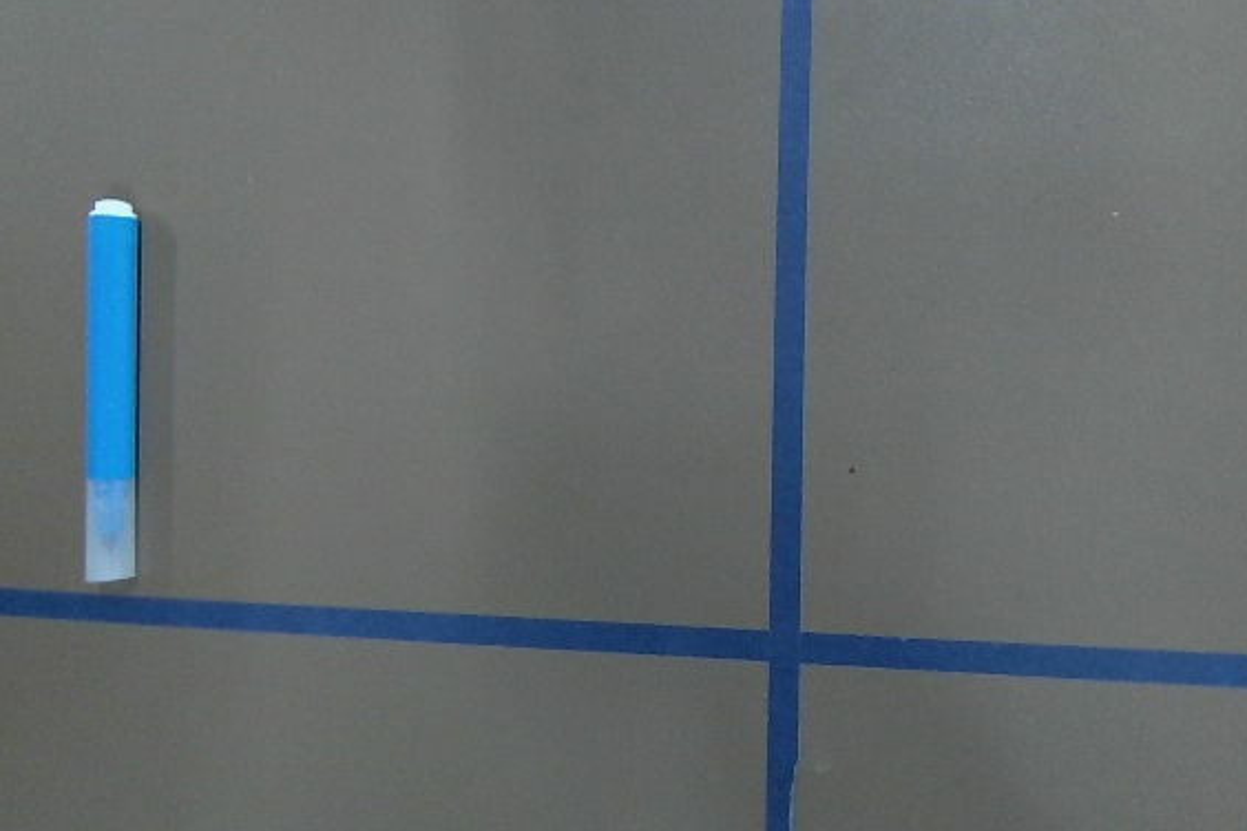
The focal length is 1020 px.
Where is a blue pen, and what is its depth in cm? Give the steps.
Location: (116, 396)
Opposite edges: (109, 582), (115, 200)
Size in pixels = sqrt((115 - 109)^2 + (582 - 200)^2) = 382 px
Real size: about 13.6 cm
Distance from the camera = focal length * real size / size in pixels = 1020 * 13.6 / 382 = 36.3 cm
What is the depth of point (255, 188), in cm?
36.5
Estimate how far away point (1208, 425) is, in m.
0.31
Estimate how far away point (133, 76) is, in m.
0.37
